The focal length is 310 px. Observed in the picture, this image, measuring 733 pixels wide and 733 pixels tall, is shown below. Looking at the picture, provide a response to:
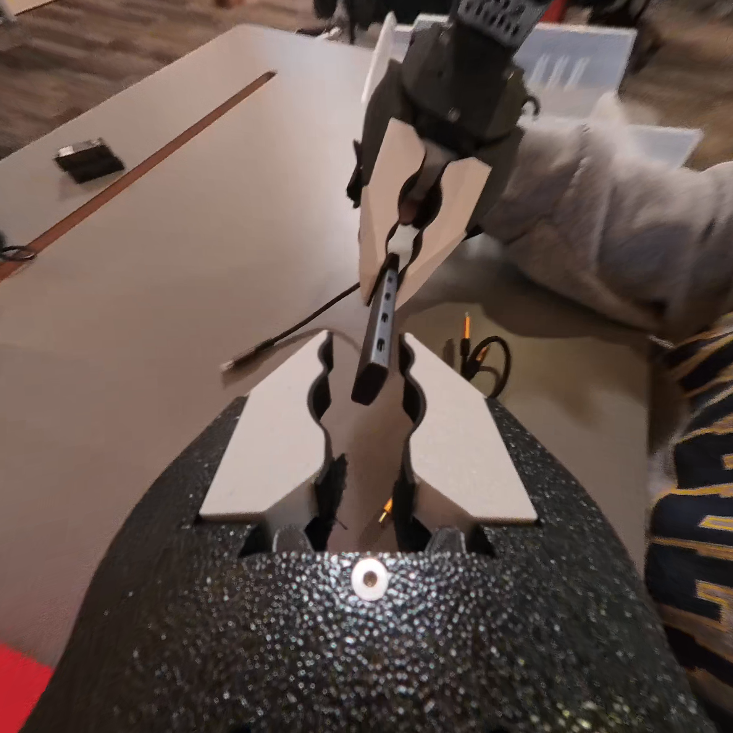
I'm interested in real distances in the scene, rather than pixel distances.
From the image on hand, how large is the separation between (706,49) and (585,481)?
4055 millimetres

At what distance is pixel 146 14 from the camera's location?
247.5 centimetres

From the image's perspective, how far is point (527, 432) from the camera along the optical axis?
8.3cm

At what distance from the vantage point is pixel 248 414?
3.45 inches

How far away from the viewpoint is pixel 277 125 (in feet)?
1.431

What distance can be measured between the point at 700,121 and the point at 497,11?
2.885m

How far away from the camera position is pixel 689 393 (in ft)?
0.819

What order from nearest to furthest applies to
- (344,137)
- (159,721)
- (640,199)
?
1. (159,721)
2. (640,199)
3. (344,137)

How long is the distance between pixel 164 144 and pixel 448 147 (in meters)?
0.419

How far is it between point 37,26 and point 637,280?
166.90 inches

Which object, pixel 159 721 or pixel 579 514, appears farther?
pixel 579 514

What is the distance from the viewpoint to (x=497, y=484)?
0.069 m

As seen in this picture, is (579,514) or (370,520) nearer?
(579,514)

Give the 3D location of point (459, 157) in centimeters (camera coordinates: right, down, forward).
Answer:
(5.7, -13.0, 19.1)

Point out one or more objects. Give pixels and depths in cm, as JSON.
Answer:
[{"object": "brown strip", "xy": [158, 158], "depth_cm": 39.4}, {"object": "small black block", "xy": [87, 158], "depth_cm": 35.8}]

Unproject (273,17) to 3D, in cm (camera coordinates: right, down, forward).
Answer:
(-75.2, -282.3, 248.6)

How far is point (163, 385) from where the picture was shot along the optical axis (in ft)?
0.822

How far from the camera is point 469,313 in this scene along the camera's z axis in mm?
290
